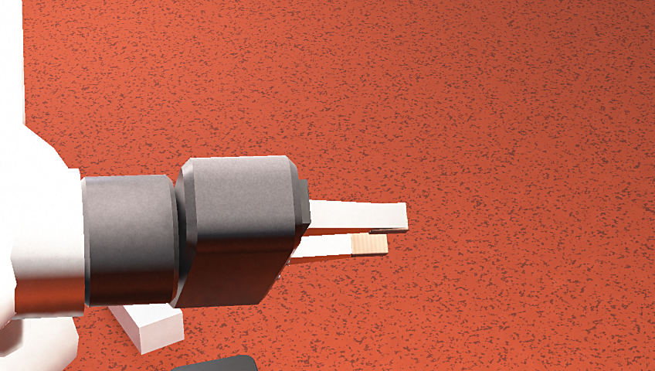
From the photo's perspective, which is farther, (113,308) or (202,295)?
(113,308)

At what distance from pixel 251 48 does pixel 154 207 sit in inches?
38.89

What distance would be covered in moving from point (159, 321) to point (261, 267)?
0.53 m

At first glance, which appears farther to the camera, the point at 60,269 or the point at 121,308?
the point at 121,308

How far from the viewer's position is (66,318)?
3.737 feet

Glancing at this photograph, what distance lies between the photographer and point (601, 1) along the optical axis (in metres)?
1.86

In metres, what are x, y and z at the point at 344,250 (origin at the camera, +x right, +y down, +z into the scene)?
(0.010, 0.037, 0.865)

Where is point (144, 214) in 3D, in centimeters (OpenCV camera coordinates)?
(-9.7, 1.5, 78.9)

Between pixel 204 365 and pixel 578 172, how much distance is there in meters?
0.48

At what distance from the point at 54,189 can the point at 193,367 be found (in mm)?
535

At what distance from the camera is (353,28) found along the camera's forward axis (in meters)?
1.80

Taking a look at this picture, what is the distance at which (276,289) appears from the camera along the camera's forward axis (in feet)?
4.58

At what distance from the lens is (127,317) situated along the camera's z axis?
1.33 m

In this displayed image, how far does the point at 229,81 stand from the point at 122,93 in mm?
122

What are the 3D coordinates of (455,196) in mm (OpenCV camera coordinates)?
(130, 11, 1517)

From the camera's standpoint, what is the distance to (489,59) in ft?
5.72

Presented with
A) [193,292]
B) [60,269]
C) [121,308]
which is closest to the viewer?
[60,269]

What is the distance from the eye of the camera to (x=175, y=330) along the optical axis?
132.7 centimetres

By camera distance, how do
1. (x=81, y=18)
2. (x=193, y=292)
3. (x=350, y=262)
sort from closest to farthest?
1. (x=193, y=292)
2. (x=350, y=262)
3. (x=81, y=18)

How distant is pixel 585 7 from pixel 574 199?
41.3 cm

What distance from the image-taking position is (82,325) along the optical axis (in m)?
1.35

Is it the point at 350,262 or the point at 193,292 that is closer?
the point at 193,292

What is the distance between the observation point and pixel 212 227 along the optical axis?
0.75 m
